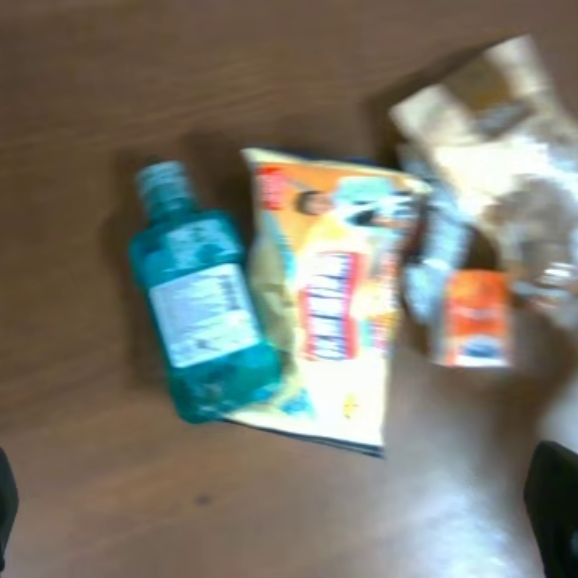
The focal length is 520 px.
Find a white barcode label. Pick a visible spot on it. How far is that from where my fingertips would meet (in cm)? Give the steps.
Where the fingertips would meet: pixel (269, 474), depth: about 9.5 cm
White barcode label: pixel (199, 304), depth: about 34.5 cm
Ahead = object depth - fingertip depth = 34.5 - 9.5 = 25.0 cm
Right of the fingertips: about -4.8 cm
Down from the fingertips: about -2.4 cm
Straight-line distance = sqrt(ahead^2 + right^2 + down^2) = sqrt(25.0^2 + (-4.8)^2 + (-2.4)^2) = 25.6 cm
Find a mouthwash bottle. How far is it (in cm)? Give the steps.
Location: (185, 251)
Edge pixels: (160, 162), (234, 408)
Apparent span = sqrt((234 - 160)^2 + (408 - 162)^2) = 257 px
Physical span: about 17.4 cm
Depth = focal length * physical span / apparent span = 520 * 17.4 / 257 = 35.2 cm
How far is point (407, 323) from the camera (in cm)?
42.6
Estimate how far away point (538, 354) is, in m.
0.454
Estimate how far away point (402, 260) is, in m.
0.399
